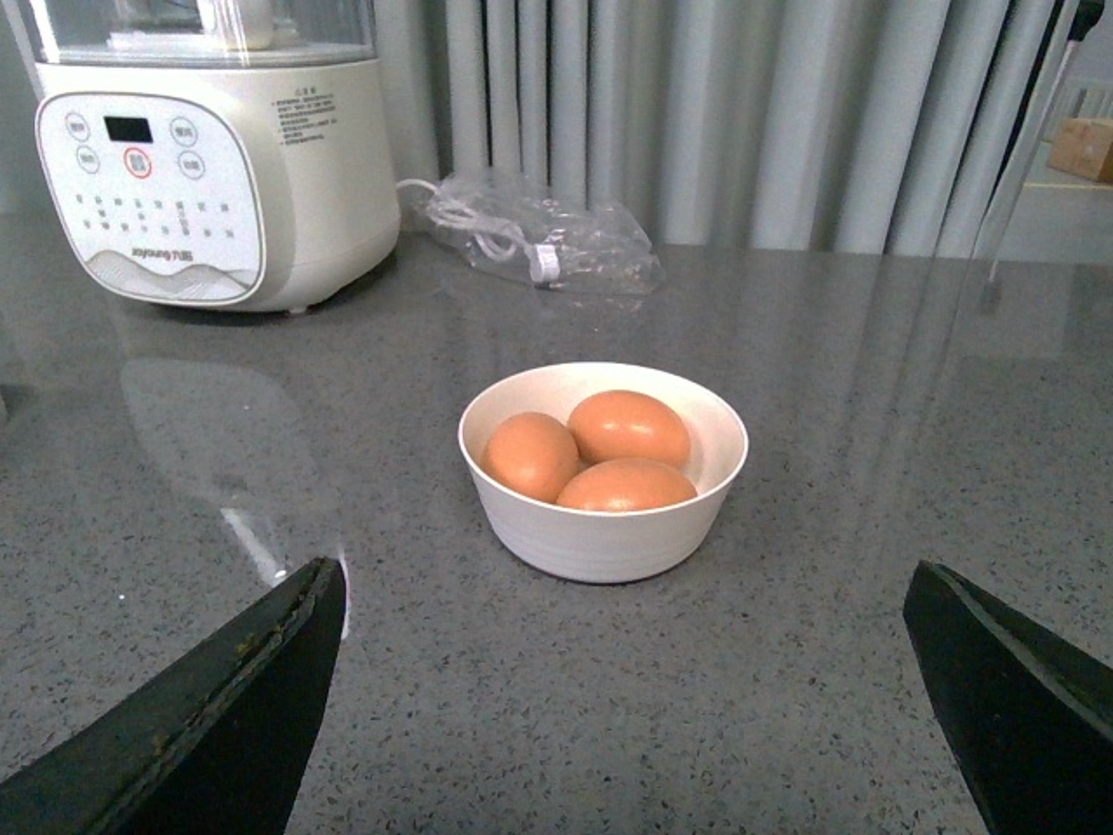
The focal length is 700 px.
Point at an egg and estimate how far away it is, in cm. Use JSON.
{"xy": [619, 486], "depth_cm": 25.4}
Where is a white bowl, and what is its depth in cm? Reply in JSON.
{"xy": [588, 547], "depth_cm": 24.9}
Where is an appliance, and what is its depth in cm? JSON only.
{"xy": [211, 131], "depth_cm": 40.4}
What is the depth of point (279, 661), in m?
0.081
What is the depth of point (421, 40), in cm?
62.1
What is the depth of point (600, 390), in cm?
33.0
